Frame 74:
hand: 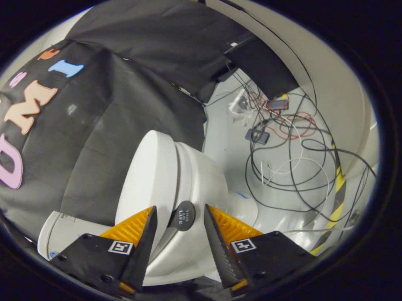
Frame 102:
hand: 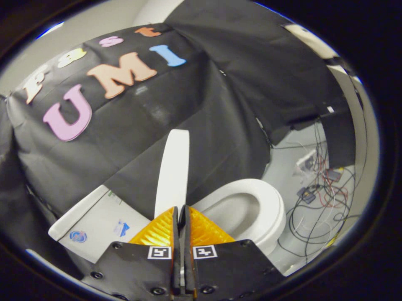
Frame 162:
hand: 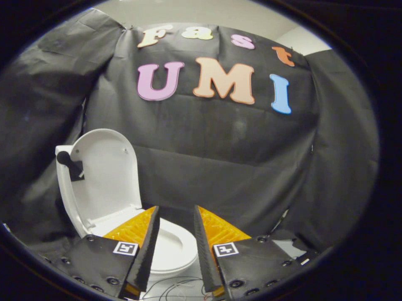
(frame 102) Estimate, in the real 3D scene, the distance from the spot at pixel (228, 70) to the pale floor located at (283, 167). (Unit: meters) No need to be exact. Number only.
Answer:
0.92
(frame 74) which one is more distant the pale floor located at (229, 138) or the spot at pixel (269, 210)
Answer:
pale floor located at (229, 138)
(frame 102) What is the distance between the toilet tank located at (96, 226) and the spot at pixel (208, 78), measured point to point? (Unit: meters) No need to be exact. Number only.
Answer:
1.12
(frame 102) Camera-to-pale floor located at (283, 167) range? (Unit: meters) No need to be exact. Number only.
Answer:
0.84
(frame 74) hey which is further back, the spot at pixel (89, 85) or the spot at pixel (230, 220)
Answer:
spot at pixel (89, 85)
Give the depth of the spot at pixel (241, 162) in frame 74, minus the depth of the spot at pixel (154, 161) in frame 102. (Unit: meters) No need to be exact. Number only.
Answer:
-0.10
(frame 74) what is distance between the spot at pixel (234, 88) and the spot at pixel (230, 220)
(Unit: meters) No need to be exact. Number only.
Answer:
0.95
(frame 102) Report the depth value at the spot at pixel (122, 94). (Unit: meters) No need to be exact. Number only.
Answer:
0.60
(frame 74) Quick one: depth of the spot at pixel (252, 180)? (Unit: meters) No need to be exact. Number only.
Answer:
0.50
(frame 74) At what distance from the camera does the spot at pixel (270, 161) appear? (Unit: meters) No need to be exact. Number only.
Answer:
0.46
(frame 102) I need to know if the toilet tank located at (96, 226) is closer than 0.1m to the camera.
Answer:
no
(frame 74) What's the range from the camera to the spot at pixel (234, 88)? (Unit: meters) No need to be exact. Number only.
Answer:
0.84
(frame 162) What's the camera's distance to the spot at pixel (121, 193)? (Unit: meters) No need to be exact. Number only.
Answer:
0.54
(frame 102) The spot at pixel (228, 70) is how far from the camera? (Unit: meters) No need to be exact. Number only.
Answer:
0.88
